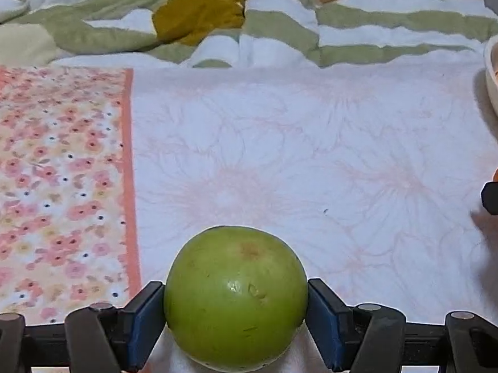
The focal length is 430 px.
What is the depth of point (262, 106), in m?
0.274
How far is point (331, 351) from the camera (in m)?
0.114
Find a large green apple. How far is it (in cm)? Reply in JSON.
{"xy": [235, 296], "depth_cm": 12.5}
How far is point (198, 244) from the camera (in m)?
0.140
